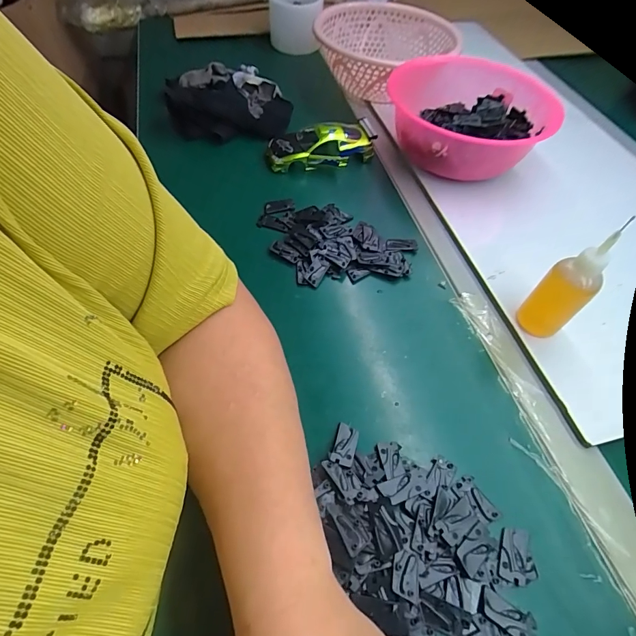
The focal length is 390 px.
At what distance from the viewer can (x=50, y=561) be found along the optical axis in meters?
0.141

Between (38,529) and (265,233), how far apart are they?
0.330 m

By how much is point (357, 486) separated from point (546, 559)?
132 millimetres

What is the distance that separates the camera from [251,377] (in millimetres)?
243

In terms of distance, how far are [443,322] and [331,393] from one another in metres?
0.125

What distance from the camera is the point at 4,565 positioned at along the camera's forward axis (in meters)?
0.132

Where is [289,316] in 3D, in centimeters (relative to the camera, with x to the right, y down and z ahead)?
(-2.7, -0.1, 36.9)

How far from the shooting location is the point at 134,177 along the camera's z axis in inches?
8.08

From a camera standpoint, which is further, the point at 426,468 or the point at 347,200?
the point at 347,200

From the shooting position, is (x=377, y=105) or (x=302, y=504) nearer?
(x=302, y=504)

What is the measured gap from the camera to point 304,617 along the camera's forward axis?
0.185 m

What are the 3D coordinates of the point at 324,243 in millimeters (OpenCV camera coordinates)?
(7, -76, 402)

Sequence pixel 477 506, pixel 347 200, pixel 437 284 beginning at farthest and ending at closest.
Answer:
pixel 347 200 → pixel 437 284 → pixel 477 506

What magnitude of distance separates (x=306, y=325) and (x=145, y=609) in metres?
0.239

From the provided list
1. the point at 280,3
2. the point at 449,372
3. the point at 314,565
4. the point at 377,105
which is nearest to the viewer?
the point at 314,565

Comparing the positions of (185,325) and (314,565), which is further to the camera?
(185,325)

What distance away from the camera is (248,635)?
0.182 meters

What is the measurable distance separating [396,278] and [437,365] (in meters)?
0.098

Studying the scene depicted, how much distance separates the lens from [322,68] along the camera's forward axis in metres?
0.640

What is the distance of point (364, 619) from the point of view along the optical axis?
0.208m

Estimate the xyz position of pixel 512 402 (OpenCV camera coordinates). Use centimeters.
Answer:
(15.9, 6.9, 32.2)

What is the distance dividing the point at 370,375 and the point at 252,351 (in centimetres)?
12.4

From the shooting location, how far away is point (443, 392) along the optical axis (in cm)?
32.7
